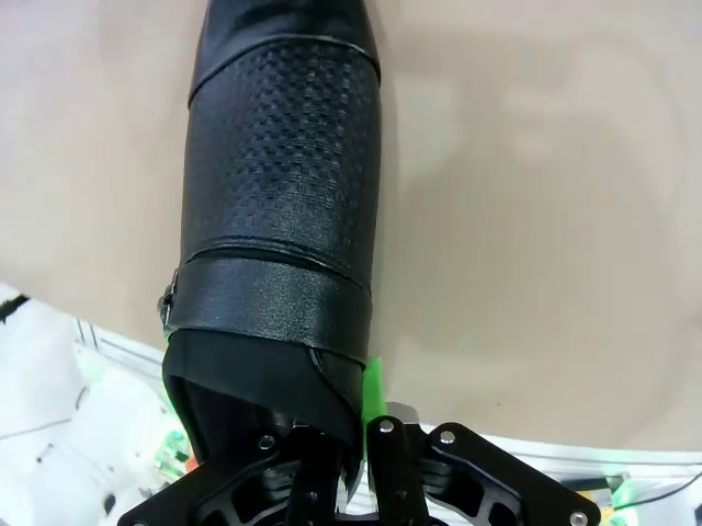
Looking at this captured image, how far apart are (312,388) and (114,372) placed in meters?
0.532

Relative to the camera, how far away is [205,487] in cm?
8.6

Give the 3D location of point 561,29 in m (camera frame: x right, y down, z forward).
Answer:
(0.091, -0.104, 0.132)

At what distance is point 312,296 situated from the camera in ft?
0.346

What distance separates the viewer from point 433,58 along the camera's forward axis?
6.00 inches

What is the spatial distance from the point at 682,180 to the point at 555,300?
0.095m

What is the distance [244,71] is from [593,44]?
0.478 ft

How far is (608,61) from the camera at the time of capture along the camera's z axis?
133 mm

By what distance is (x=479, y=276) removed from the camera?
193 millimetres

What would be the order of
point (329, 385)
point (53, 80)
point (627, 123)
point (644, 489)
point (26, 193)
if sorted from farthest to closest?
point (644, 489) > point (26, 193) > point (53, 80) > point (627, 123) > point (329, 385)

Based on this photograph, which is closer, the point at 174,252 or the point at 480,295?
the point at 480,295

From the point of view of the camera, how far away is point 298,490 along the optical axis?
85 millimetres

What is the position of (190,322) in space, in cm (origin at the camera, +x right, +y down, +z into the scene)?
(-4.4, 1.4, 10.5)

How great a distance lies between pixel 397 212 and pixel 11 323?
2.602 feet

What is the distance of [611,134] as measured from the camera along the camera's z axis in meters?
0.147

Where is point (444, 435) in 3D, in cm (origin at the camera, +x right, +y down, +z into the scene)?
(2.7, 4.6, 10.4)

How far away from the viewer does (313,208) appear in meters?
0.111

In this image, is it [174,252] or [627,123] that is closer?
[627,123]

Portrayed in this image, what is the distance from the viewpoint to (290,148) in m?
0.112

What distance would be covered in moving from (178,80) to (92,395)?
498mm

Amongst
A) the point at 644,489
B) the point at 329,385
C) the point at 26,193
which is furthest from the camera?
the point at 644,489

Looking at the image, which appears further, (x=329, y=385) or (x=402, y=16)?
(x=402, y=16)

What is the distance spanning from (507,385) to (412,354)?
0.200 ft
